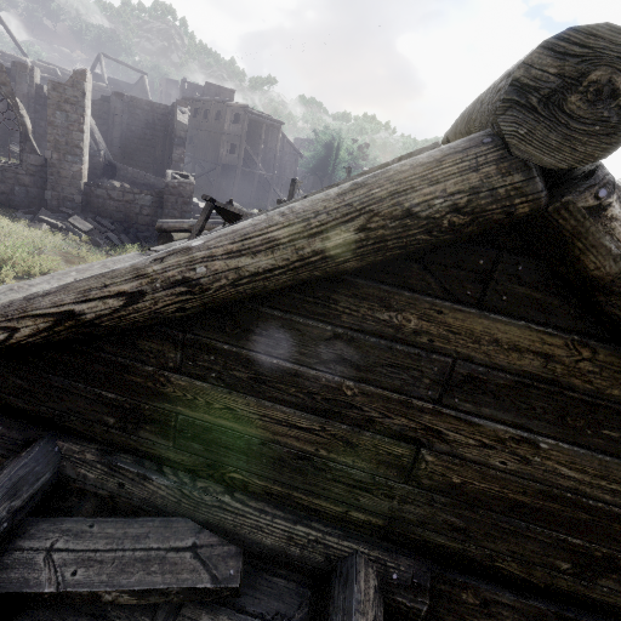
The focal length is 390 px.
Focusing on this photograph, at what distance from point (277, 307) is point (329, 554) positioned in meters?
1.66

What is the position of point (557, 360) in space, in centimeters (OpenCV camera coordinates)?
(122, 24, 193)

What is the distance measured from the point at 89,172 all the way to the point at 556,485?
80.5 feet

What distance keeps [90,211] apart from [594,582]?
66.2 ft

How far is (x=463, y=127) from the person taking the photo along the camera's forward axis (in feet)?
8.03

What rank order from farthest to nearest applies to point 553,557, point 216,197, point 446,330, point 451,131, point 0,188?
1. point 216,197
2. point 0,188
3. point 451,131
4. point 553,557
5. point 446,330

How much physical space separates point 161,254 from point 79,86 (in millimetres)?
18078

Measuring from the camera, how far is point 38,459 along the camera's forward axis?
105 inches

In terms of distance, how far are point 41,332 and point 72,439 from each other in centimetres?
92

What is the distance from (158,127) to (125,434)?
122 ft

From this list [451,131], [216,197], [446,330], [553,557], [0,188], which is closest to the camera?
[446,330]

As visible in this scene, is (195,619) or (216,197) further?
(216,197)

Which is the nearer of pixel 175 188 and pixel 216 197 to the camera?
pixel 175 188

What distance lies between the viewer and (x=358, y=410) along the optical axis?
7.46 feet

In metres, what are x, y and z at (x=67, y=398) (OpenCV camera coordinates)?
(-1.66, 0.59, 2.68)

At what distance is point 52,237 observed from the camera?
48.4 feet

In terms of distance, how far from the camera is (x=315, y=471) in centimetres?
251

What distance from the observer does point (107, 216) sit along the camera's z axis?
17881 mm

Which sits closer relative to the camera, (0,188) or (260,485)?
(260,485)

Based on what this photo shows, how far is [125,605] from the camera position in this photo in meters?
2.26

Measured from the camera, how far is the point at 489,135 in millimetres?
1511

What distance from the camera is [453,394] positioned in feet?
6.94

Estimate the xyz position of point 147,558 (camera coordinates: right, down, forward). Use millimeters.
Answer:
(-922, 1391, 2282)
